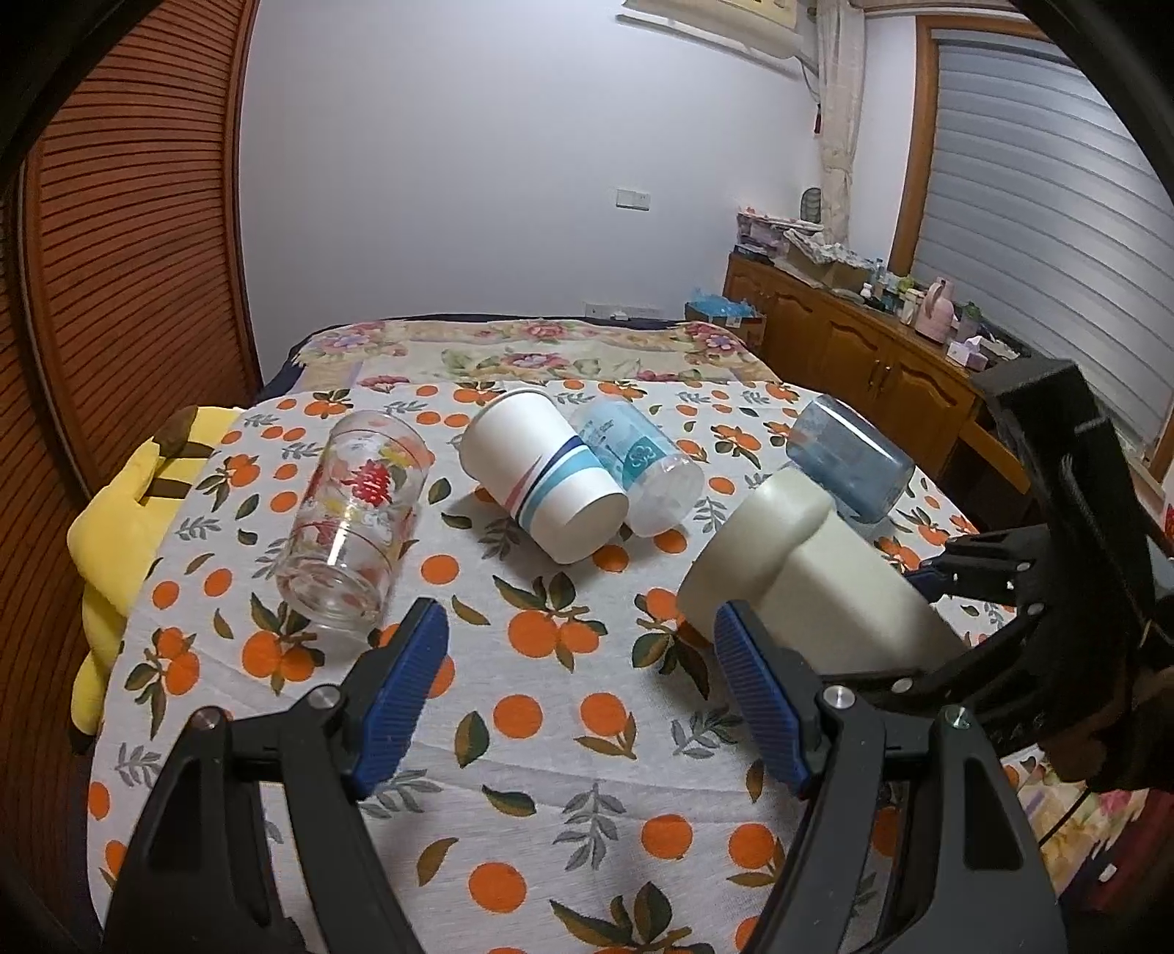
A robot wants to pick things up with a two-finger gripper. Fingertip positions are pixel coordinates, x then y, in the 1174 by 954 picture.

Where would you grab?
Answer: [[286, 514], [444, 509]]

